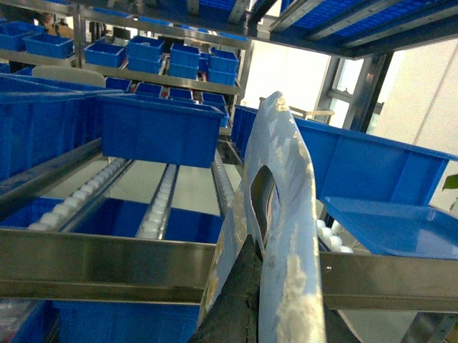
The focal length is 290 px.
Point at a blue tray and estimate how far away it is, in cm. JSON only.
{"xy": [145, 128], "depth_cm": 74.2}
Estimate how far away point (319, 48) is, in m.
1.096
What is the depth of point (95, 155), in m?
0.761
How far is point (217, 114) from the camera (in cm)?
76.3
